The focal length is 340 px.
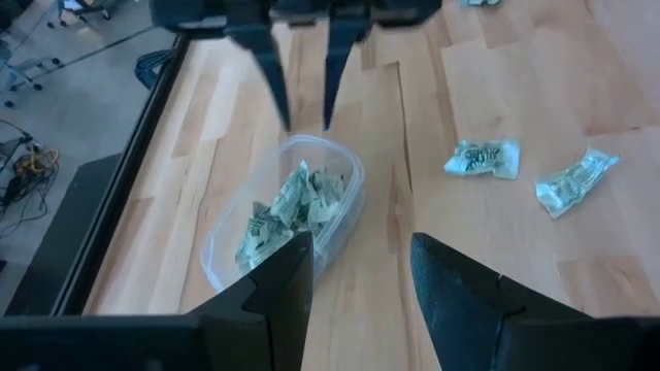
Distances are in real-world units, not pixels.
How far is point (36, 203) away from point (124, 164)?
8.052ft

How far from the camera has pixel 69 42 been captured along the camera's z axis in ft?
11.339

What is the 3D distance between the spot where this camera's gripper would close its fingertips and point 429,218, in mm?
165

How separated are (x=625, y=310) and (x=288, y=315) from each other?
0.716 feet

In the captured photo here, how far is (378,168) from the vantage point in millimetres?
303

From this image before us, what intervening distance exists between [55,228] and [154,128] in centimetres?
207.1

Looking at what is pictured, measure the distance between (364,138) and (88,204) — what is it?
221.4 centimetres

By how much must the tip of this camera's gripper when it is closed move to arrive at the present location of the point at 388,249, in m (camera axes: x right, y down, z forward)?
(0.033, 0.029, 0.152)

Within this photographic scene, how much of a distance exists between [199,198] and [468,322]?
353 mm

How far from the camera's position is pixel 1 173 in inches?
93.91

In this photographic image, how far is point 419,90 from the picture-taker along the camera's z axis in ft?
1.085

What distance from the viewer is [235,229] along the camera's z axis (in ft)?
1.091

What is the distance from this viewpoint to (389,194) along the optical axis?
0.286 metres

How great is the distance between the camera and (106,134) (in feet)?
7.587

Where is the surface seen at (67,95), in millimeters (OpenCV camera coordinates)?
(-2344, -824, 2916)

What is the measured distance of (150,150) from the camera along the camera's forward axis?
0.460 metres

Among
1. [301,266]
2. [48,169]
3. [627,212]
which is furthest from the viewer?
[48,169]

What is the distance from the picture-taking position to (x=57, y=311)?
0.348 m

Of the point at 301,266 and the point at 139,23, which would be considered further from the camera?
the point at 139,23

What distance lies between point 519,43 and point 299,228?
26.8 cm

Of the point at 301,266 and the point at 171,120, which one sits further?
the point at 171,120

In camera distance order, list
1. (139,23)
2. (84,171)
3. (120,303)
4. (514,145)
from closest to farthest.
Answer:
(514,145) → (120,303) → (84,171) → (139,23)

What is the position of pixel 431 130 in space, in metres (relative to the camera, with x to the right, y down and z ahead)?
(0.089, -0.053, 0.301)

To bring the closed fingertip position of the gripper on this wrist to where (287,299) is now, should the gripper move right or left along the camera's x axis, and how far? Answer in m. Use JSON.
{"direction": "left", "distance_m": 0.020}

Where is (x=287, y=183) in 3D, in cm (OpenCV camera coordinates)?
(-3.9, -0.4, 28.7)

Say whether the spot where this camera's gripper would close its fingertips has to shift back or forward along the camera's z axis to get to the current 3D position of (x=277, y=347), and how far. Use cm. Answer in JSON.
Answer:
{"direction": "back", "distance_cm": 4.6}

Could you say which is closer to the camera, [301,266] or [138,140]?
[301,266]
